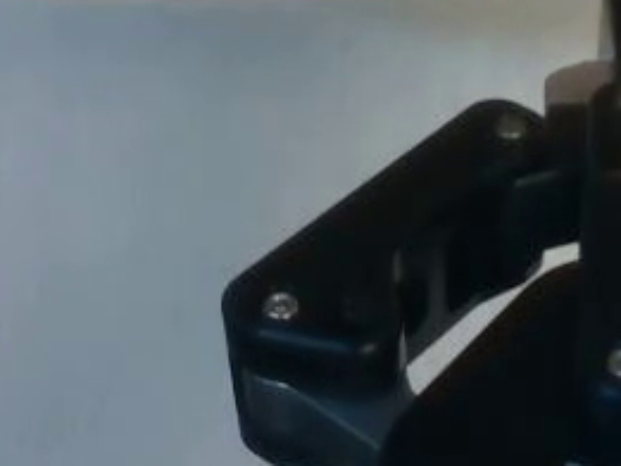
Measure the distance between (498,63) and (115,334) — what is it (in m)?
0.142

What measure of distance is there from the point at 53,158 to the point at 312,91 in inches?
3.09

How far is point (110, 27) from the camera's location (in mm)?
411

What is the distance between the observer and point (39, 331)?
446 mm

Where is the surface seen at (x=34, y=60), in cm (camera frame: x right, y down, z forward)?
(-7.7, -4.8, 41.7)

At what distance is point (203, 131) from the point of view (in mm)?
418

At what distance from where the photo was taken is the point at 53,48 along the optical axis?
415 millimetres

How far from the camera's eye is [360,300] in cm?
15.9

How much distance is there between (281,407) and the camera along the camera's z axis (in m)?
0.161

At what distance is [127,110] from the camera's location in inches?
16.48

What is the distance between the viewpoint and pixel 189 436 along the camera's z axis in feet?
1.487

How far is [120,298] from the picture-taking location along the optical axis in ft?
1.442

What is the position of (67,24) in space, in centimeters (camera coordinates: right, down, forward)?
(-6.7, -5.8, 41.2)

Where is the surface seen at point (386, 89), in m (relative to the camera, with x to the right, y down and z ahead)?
(0.021, -0.041, 0.406)
